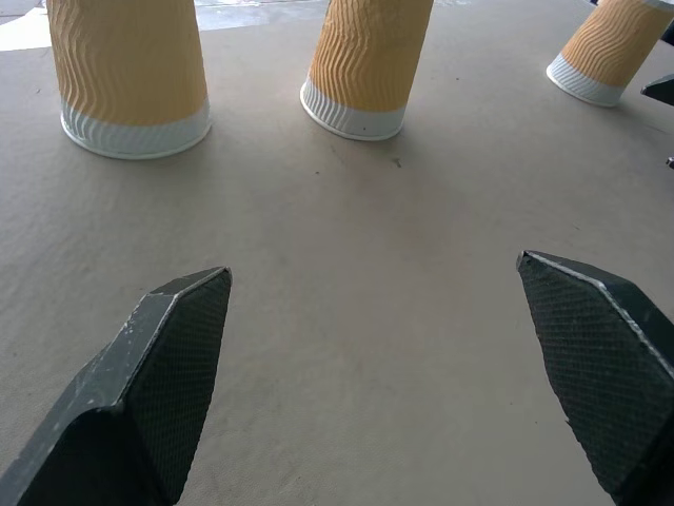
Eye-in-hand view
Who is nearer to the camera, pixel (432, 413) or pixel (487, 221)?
Pixel (432, 413)

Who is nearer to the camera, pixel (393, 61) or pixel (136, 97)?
Pixel (136, 97)

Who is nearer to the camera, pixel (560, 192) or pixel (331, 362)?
Pixel (331, 362)

